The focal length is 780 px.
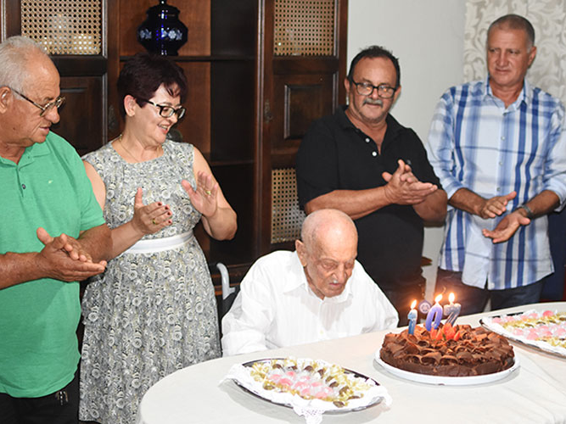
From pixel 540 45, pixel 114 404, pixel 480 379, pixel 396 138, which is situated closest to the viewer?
pixel 480 379

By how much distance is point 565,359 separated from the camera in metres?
2.20

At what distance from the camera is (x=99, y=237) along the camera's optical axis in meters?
2.32

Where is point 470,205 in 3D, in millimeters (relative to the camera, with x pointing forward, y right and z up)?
(3348, 801, 27)

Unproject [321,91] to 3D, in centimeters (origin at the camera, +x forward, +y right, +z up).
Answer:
(357, 17, 55)

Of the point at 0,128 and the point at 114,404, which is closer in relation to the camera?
the point at 0,128

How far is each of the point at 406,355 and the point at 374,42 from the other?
7.27 feet

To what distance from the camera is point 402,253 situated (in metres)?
3.17

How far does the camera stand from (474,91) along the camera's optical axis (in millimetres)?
3550

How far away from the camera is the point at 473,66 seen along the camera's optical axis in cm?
419

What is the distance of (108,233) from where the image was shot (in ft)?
7.79

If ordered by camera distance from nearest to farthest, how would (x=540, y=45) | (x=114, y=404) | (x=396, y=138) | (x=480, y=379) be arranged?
(x=480, y=379) → (x=114, y=404) → (x=396, y=138) → (x=540, y=45)

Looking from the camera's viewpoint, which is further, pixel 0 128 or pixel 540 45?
pixel 540 45

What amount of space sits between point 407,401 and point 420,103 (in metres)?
2.49

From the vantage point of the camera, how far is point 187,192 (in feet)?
8.73

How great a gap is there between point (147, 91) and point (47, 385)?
1036 millimetres

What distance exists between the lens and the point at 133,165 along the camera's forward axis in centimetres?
266

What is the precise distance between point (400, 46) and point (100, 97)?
1.68 metres

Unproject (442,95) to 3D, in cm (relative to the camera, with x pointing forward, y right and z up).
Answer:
(382, 78, 57)

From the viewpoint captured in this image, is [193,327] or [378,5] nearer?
[193,327]

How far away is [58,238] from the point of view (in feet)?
6.70

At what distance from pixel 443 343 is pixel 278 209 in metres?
1.57

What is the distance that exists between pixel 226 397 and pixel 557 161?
2.15 m
